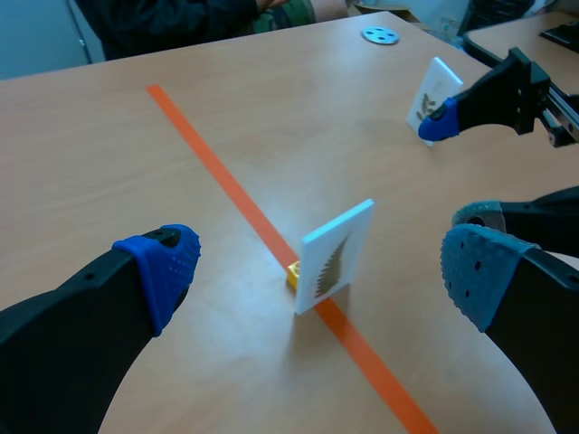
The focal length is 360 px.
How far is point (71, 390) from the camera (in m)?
0.07
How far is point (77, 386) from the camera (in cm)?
7.3
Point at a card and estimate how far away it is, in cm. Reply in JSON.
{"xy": [441, 85], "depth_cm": 45.6}
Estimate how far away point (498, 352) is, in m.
0.31
